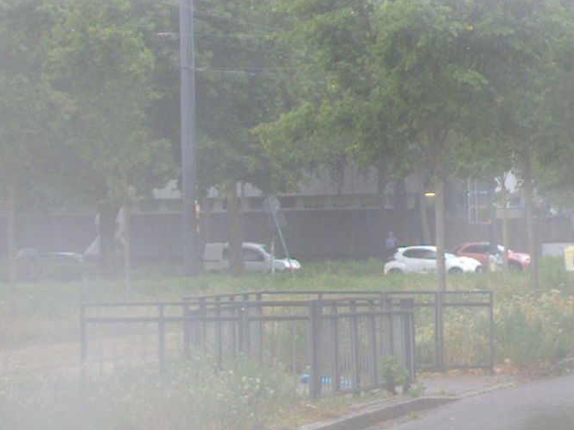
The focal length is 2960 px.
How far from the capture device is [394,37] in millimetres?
37176

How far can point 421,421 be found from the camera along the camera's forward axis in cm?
2505

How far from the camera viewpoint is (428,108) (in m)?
36.9

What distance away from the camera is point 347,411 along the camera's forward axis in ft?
79.2

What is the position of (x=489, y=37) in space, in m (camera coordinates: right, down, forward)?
(2.55, -2.22, 37.22)

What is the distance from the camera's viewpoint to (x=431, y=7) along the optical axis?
3518cm

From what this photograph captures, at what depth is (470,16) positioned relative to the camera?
35.5 meters

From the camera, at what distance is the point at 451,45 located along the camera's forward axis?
35.6 metres

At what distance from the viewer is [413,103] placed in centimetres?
3687

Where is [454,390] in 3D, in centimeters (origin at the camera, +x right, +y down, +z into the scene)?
(165, 172, 2915)

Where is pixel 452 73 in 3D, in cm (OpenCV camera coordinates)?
(202, -170, 3601)

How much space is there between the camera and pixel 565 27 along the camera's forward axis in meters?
36.4
